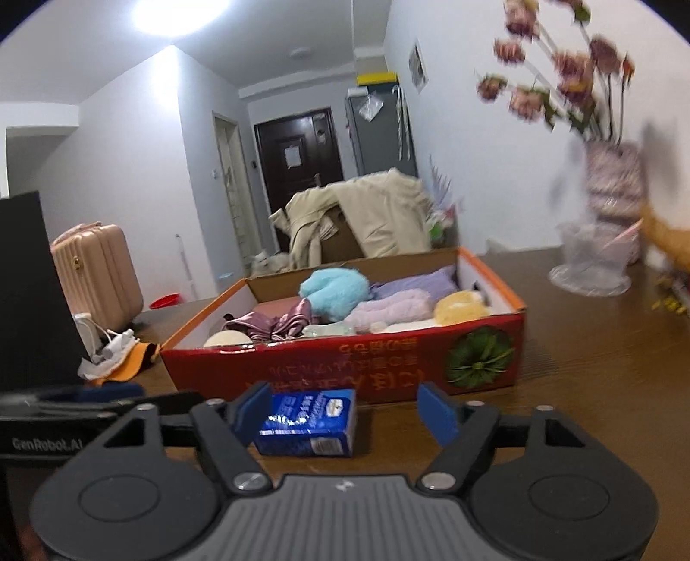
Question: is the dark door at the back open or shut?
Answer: shut

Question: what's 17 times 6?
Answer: 102

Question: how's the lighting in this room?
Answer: bright, with a glaring ceiling light

Question: Which is nearer in depth, the surface at (404, 86) or the blue pack located at (308, 421)?
Answer: The blue pack located at (308, 421) is in front.

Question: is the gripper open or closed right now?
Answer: open

